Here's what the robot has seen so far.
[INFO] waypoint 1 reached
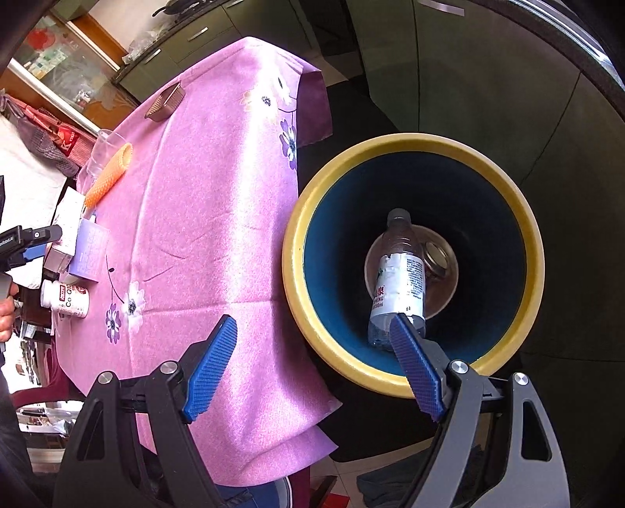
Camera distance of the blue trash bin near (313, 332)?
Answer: 18.2 cm.
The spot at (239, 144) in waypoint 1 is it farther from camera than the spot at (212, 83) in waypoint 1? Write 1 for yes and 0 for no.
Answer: 0
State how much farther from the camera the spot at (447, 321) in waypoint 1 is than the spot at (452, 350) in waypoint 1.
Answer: 5.5 cm.
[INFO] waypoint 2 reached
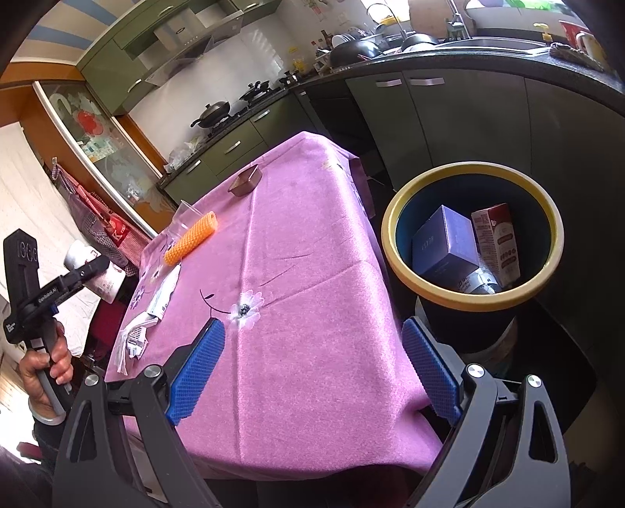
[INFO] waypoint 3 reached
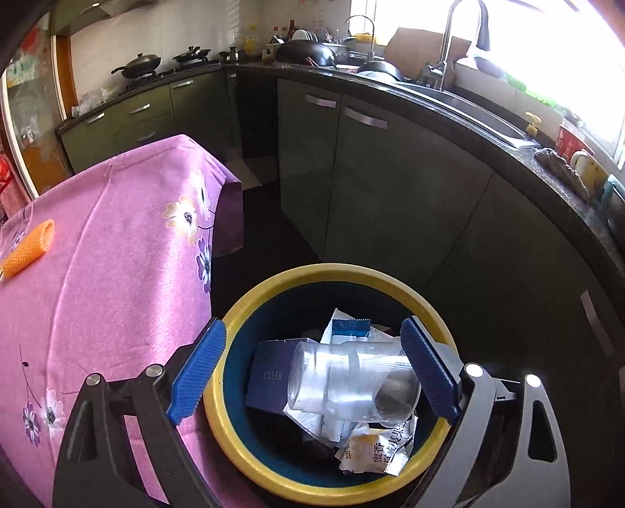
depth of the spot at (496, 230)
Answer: 30.5 cm.
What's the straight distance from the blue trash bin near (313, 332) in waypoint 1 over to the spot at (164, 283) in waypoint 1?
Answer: 14.0 cm.
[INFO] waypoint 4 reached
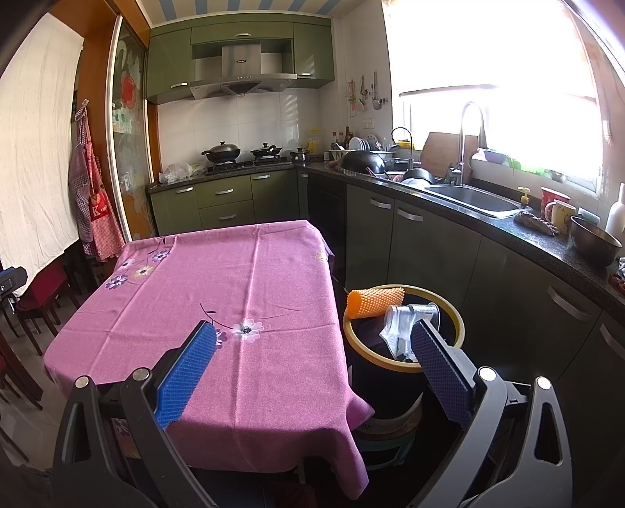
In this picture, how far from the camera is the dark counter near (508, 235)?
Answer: 43.9 cm.
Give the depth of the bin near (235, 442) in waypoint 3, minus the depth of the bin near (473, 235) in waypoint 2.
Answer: -12.5 cm.
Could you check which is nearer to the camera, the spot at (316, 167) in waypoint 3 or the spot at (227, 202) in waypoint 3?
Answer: The spot at (227, 202) in waypoint 3.
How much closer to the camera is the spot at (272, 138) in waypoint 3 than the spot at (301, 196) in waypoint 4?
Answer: 98.8 cm.
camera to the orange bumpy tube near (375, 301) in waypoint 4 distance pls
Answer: 43.9 cm.
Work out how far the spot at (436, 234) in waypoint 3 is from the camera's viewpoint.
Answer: 43.4 cm.
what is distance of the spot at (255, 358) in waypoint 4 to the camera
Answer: 29.8 cm.
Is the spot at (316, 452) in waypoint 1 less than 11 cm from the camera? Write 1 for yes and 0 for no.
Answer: 0
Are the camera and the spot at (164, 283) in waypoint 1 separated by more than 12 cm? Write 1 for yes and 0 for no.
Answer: 1
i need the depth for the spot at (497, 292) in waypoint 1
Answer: 18.0 cm.
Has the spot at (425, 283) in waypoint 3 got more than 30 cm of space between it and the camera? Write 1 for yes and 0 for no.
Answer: 1
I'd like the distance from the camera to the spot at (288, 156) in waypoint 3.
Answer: 90.2 cm.
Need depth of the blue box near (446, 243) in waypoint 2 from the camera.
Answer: 24.3 cm.
